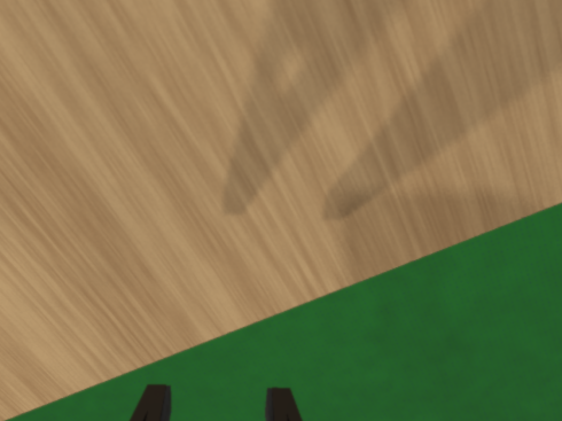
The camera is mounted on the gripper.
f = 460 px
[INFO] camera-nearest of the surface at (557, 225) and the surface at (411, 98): The surface at (411, 98)
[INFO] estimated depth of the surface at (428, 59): 10.4 centimeters
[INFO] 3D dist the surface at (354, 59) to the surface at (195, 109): 3.8 centimeters
